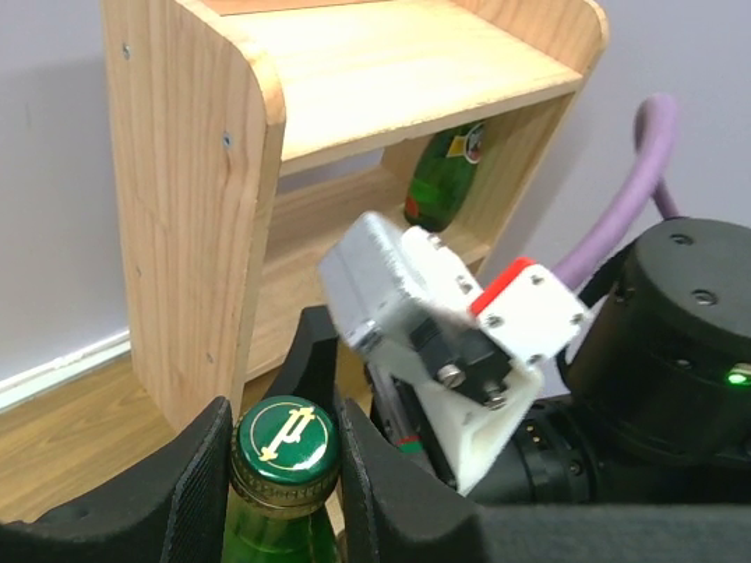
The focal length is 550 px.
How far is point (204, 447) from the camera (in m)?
0.110
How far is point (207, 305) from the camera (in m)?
0.451
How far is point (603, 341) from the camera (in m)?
0.174
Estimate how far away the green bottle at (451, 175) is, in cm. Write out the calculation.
Actual size ≈ 6.5 cm
Edges: (418, 164), (472, 182)
Size in pixels = sqrt((472 - 418)^2 + (182 - 164)^2) = 57 px
Distance from the camera = focal length * actual size / size in pixels = 550 * 6.5 / 57 = 62.7 cm
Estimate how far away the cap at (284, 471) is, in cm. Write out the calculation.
Actual size ≈ 2.8 cm
Edges: (282, 515), (288, 395)
Size in pixels = sqrt((288 - 282)^2 + (515 - 395)^2) = 120 px
Distance from the camera = focal length * actual size / size in pixels = 550 * 2.8 / 120 = 12.8 cm
